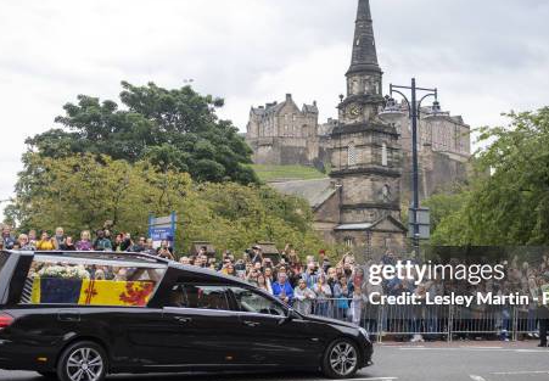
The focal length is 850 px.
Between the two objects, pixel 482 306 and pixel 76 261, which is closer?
pixel 76 261

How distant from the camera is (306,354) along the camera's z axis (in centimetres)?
1259

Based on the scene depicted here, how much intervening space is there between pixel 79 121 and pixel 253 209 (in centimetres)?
1439

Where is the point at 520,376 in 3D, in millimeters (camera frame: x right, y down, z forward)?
(3983, 3017, 13686)

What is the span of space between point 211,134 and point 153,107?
5386 millimetres

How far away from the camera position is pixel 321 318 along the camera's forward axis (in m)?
12.9

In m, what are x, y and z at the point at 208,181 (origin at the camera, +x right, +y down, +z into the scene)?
(-4.50, -0.58, 58.20)

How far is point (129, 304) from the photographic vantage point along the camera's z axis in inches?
456

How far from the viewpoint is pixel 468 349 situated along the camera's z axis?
1915 cm

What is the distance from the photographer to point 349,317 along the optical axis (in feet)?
68.4

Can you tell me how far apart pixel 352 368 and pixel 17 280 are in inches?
203

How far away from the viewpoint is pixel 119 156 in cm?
6119

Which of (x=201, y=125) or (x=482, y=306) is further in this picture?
(x=201, y=125)

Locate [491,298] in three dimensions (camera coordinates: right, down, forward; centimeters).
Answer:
(583, 292, 2277)

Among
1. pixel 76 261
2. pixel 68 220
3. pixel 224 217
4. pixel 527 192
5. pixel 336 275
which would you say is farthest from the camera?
pixel 224 217

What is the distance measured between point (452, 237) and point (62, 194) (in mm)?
18448

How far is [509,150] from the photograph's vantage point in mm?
31182

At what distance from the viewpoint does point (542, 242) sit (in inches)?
1152

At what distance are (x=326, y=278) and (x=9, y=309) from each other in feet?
37.7

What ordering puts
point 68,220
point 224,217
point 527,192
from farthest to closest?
point 224,217, point 68,220, point 527,192

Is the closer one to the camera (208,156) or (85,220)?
(85,220)

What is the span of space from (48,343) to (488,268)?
1492 centimetres

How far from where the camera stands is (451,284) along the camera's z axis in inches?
882
